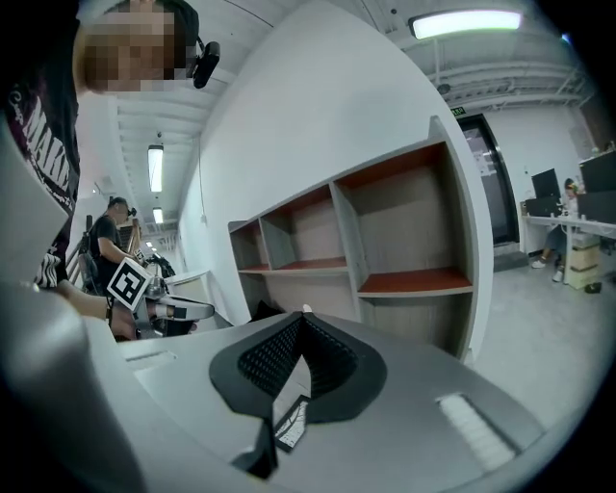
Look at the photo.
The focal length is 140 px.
<question>What is the true 3D distance from pixel (411, 312) to pixel (389, 126)? Measure in centimeters. No need to be exact.</question>
<answer>54</answer>
<question>What distance is there between pixel (423, 132) and pixel (212, 219)? Measure in centimeters. No need to be exact.</question>
<answer>158</answer>
<question>Tell me the distance from the viewpoint to pixel (336, 134). Measure in centimeters. No need to be exact.</question>
<answer>41</answer>
<question>How far into the scene is pixel (212, 219), counting from the camera? Measure in centimeters. No need to be exact.</question>
<answer>126</answer>
<question>How far into the scene is pixel (411, 312), counting from the camera? Measure in centimeters. No need to be exact.</question>
<answer>35</answer>
